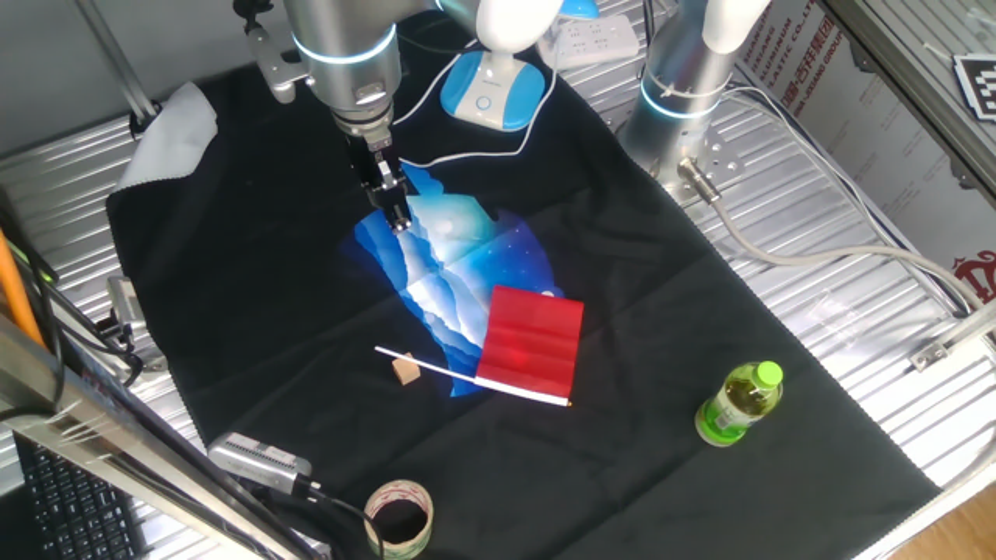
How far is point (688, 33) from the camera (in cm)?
96.0
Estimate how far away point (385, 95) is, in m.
0.749
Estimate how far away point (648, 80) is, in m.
1.078
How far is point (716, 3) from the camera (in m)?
0.884
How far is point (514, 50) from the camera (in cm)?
66.4
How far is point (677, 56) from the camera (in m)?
0.998
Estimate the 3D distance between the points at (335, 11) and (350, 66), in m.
0.068
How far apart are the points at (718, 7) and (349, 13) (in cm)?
48.5
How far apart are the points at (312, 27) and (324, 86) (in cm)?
8.1
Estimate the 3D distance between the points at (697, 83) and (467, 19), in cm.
49.4
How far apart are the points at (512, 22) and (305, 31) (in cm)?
19.3
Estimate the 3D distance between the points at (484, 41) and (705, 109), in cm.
54.5
